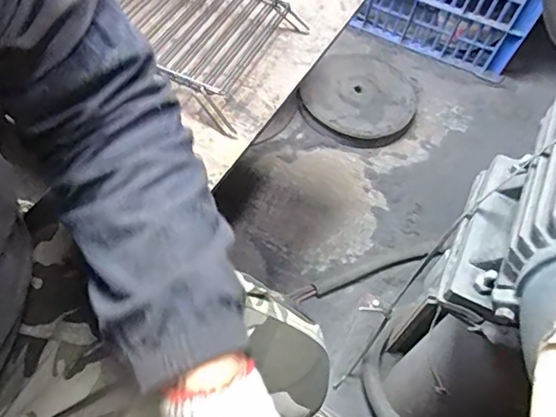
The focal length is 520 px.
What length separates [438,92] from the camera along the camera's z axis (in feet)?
4.640

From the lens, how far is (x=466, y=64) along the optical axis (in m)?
1.493

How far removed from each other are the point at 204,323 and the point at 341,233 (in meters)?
0.849

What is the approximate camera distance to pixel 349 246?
1.110 metres

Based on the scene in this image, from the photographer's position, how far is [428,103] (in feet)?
4.584

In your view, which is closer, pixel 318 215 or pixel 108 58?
pixel 108 58

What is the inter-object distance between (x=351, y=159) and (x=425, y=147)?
199mm

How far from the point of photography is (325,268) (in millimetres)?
1070

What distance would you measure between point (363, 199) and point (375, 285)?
0.219m

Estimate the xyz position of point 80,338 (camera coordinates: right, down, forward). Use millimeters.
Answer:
(-175, 115, 445)

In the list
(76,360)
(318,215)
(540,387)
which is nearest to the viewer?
(540,387)

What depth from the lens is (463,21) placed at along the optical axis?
1.432 meters

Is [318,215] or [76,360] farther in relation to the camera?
[318,215]

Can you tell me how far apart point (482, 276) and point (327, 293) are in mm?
556

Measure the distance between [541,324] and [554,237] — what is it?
0.063 metres

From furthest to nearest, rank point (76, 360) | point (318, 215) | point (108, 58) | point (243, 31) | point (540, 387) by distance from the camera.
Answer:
1. point (318, 215)
2. point (243, 31)
3. point (76, 360)
4. point (108, 58)
5. point (540, 387)

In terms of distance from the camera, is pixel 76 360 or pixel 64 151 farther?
pixel 76 360

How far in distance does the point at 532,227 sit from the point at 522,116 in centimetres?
109.5

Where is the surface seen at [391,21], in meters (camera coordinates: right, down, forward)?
(0.316, -0.525, 1.486)

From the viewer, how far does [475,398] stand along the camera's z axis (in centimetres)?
78.0

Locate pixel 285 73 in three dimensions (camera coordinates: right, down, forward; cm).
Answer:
(0.9, -16.6, 64.2)

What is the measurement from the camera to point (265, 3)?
669mm

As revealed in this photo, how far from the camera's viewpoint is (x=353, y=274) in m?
1.069
